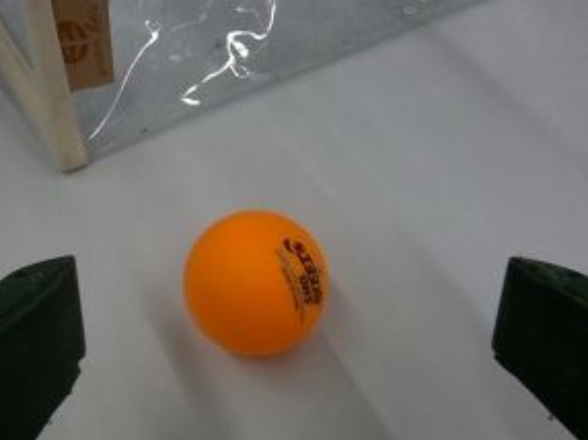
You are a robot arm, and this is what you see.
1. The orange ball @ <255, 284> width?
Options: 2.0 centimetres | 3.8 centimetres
3.8 centimetres
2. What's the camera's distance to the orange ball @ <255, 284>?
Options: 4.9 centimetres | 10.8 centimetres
10.8 centimetres
